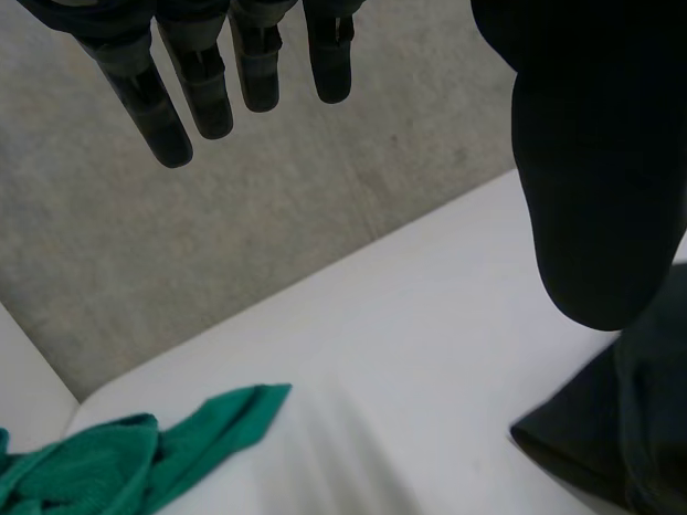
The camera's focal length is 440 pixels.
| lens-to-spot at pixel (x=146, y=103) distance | 126 mm |
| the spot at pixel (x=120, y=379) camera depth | 719 mm |
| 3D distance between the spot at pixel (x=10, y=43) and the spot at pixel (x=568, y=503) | 807 mm |
